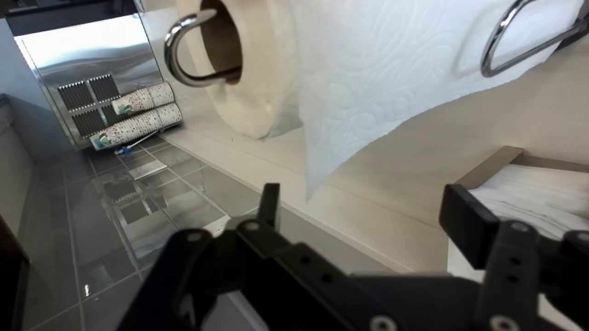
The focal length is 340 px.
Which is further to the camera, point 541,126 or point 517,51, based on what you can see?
point 541,126

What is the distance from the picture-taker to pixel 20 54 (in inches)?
52.97

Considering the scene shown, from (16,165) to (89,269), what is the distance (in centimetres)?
85.6

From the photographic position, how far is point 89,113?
1372 mm

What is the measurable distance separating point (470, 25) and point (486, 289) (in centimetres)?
15.3

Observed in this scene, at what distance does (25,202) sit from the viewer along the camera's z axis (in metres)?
1.125

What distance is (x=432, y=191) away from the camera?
51.9cm

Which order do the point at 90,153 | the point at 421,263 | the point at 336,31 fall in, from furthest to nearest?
1. the point at 90,153
2. the point at 421,263
3. the point at 336,31

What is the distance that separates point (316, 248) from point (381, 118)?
44.0 centimetres

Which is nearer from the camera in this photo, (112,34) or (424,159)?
(424,159)

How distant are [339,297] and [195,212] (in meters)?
0.778

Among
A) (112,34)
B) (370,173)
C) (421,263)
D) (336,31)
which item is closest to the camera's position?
(336,31)

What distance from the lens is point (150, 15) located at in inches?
50.96

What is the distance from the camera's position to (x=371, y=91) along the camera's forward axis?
0.161 m

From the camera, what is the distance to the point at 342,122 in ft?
0.522

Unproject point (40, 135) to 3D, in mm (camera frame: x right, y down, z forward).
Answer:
(-1111, -136, 1462)

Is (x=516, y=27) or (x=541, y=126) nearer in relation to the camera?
(x=516, y=27)

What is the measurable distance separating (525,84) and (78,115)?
1.505m

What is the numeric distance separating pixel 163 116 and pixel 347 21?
146.1 centimetres

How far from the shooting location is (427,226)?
55.2 cm

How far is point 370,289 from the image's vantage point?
0.085m

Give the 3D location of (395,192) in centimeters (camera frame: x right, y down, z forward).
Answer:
(17.1, 4.5, 58.8)

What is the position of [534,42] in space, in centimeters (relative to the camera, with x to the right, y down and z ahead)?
(16.5, -8.6, 23.4)
